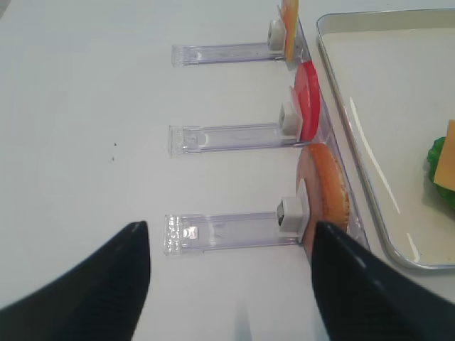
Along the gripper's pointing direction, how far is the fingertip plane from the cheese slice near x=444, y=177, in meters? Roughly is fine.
0.18
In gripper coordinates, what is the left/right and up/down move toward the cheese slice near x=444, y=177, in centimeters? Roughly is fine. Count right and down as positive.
[19, 6]
